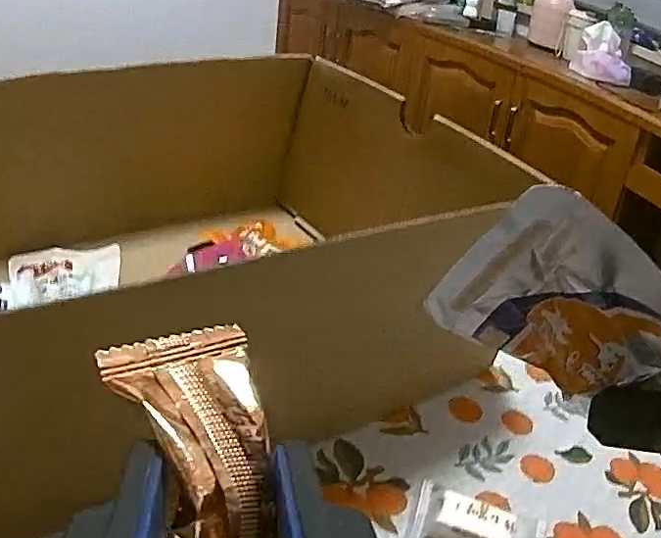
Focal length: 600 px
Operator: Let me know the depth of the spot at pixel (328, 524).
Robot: I'd estimate 93 millimeters.
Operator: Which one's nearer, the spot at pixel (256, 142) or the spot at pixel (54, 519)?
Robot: The spot at pixel (54, 519) is in front.
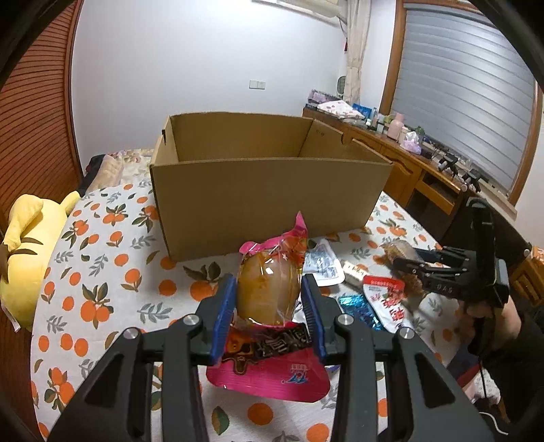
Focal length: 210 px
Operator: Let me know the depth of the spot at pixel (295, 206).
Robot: I'd estimate 236 millimeters.
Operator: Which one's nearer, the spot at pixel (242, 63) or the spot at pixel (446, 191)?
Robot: The spot at pixel (446, 191) is in front.
